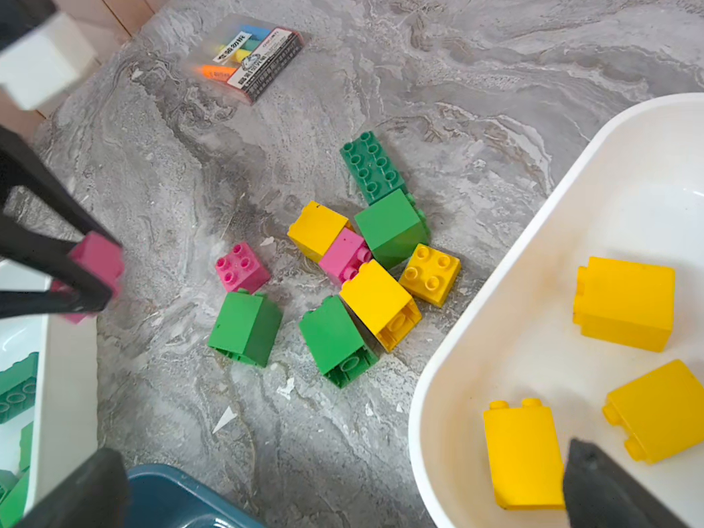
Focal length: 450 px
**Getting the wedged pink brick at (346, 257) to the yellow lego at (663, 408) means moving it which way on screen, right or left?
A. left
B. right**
B

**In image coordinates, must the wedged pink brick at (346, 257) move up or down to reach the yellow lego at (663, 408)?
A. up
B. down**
B

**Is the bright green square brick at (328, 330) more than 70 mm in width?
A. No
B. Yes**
A

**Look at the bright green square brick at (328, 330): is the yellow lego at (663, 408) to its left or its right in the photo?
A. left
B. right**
B

